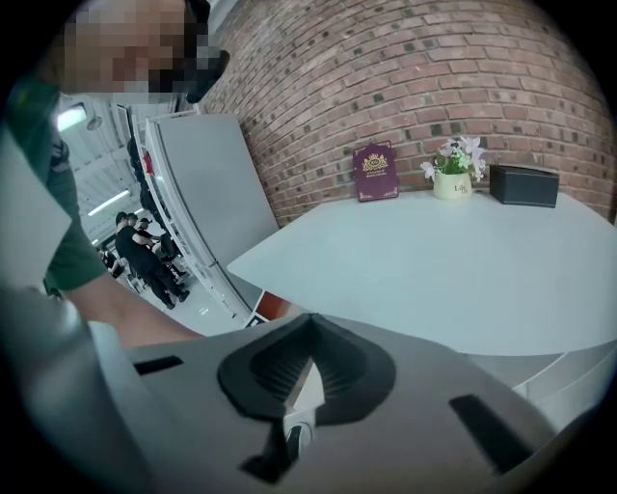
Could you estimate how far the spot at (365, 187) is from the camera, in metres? 0.524 meters
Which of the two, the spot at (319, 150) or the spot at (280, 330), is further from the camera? The spot at (319, 150)
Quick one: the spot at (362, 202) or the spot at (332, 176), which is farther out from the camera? The spot at (332, 176)
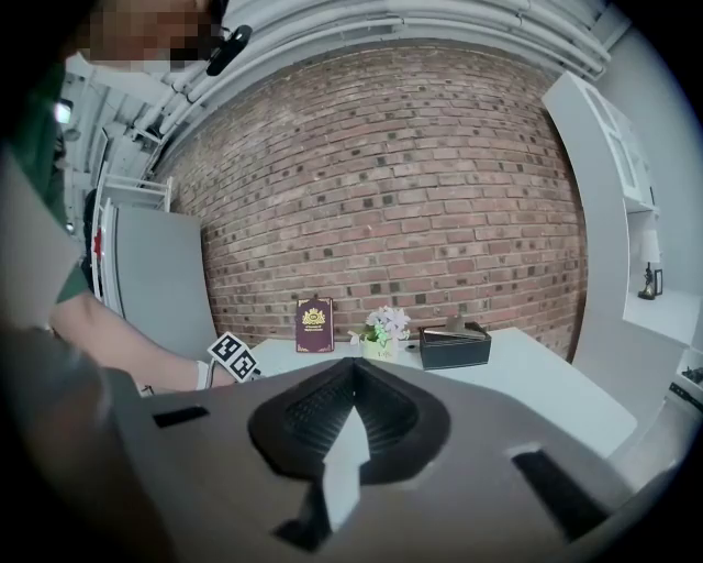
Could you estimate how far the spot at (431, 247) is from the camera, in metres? 0.609 meters
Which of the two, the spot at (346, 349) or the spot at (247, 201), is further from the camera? The spot at (247, 201)
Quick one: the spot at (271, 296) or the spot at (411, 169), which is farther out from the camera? The spot at (271, 296)
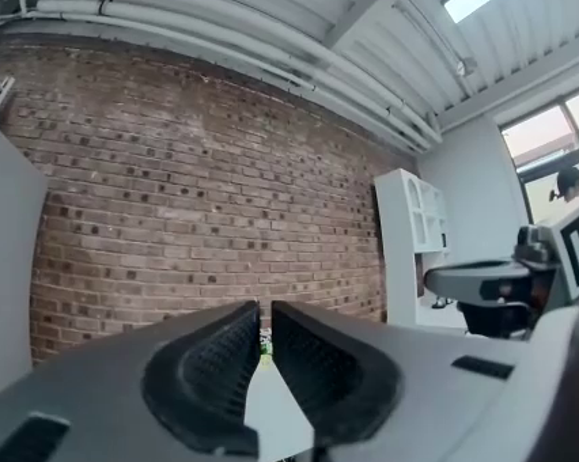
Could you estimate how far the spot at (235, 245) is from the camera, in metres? 1.017 meters
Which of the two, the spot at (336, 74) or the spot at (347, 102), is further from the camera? The spot at (347, 102)
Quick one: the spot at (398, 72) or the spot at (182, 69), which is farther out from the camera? The spot at (398, 72)
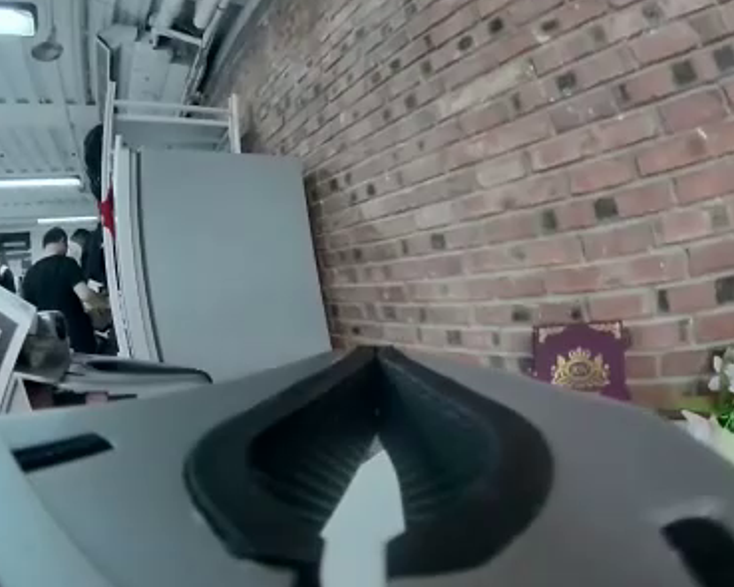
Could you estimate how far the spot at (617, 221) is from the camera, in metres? 0.410 meters
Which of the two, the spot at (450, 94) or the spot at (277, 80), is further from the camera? The spot at (277, 80)
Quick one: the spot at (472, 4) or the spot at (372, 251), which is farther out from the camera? The spot at (372, 251)
